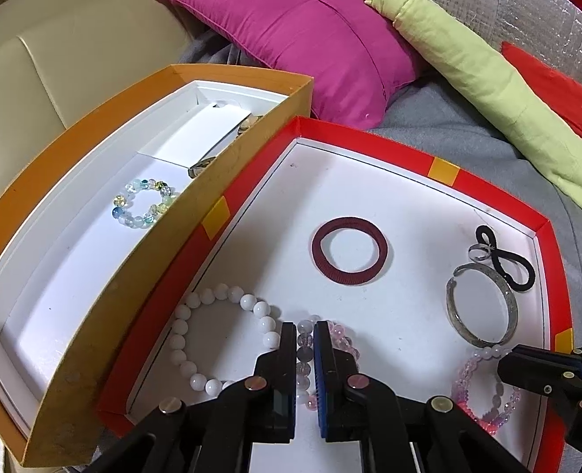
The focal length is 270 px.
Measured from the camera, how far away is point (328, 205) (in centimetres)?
19.8

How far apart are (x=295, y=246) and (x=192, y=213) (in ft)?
0.225

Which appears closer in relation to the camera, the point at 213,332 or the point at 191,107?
the point at 213,332

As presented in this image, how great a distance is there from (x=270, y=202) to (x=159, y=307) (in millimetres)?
107

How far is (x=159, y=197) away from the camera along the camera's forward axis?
19.8 centimetres

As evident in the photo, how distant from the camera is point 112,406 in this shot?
0.100 metres

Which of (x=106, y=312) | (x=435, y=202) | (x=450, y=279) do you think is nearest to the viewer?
(x=106, y=312)

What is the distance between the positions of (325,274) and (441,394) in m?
0.100

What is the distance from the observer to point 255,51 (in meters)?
0.264

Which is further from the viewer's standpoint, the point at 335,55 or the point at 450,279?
the point at 335,55

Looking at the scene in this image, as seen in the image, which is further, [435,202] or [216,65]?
[216,65]

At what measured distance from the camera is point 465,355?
0.417 feet

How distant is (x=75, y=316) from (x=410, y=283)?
224 millimetres

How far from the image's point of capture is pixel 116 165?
0.212m

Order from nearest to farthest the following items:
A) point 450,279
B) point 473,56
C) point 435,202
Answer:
point 450,279, point 435,202, point 473,56

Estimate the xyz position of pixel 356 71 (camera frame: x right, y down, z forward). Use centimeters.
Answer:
(7.3, -19.2, 26.6)

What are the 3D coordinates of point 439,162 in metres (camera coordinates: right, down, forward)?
(0.123, -0.065, 0.199)

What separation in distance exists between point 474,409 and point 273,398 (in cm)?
12.6

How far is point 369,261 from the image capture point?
0.168 meters

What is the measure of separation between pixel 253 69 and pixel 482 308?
30.1 centimetres

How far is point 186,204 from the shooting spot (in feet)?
0.450

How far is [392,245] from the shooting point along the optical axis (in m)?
0.176

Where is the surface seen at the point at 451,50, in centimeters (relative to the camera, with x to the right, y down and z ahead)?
(21.8, -26.8, 26.4)
